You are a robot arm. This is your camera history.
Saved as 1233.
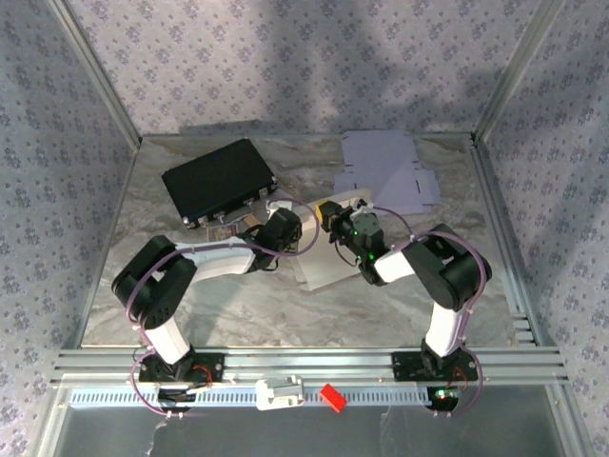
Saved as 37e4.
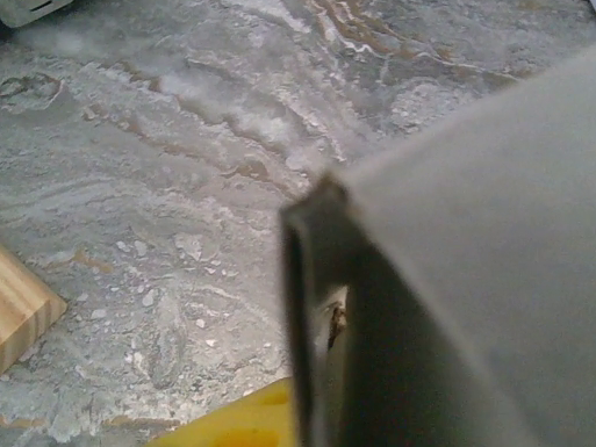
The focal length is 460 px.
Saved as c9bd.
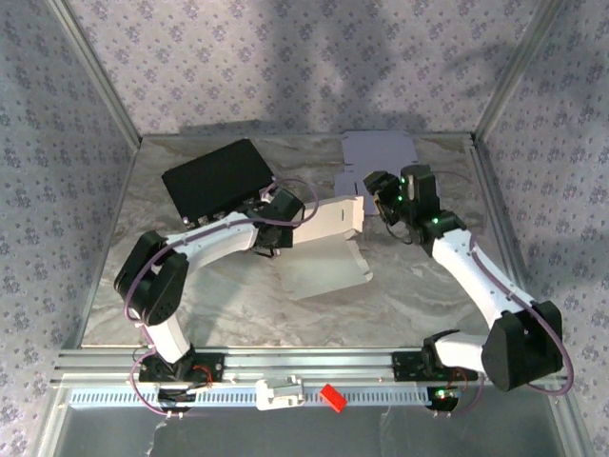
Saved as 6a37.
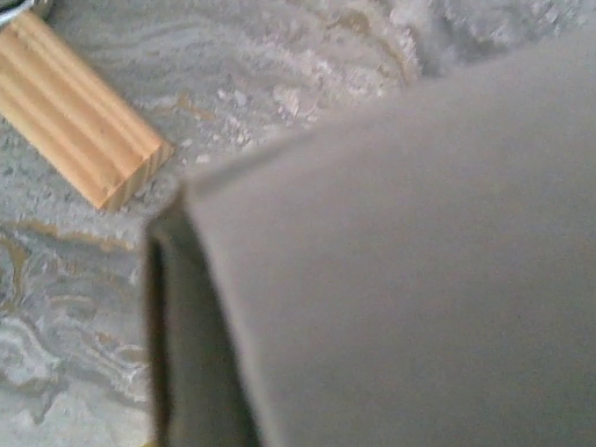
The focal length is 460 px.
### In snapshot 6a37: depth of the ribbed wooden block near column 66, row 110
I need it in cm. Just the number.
14.1

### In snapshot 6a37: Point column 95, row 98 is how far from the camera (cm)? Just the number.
14.1

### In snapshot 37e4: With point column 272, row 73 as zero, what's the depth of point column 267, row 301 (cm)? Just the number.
-2.9

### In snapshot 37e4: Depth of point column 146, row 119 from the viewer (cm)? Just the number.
16.6

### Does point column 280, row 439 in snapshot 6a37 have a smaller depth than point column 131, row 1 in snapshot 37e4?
yes

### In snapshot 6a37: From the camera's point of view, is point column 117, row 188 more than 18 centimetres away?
no

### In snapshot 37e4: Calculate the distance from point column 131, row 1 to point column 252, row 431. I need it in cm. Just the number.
17.6

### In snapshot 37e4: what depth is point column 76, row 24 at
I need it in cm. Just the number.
17.9

